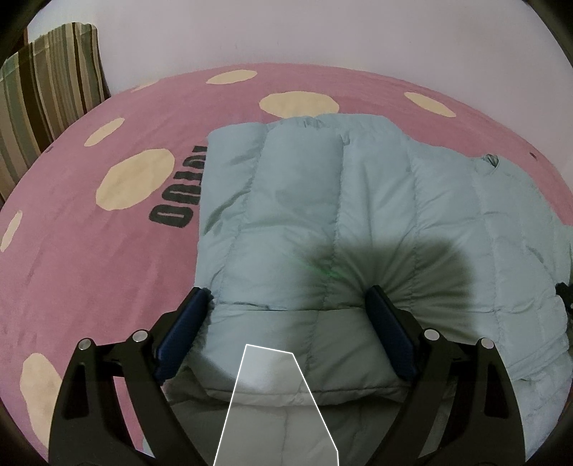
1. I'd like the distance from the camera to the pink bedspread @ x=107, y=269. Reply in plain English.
Estimated at 12.8cm.
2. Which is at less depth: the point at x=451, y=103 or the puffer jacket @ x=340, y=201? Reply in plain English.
Looks like the puffer jacket @ x=340, y=201.
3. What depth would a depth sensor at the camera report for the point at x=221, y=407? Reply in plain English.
About 7.6cm from the camera.
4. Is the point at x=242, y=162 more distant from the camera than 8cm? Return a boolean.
True
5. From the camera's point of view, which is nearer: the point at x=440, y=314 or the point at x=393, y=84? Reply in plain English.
The point at x=440, y=314 is the nearer one.
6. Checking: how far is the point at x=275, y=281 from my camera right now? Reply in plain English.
Approximately 9.8cm.
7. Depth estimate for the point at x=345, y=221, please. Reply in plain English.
Roughly 11.6cm.
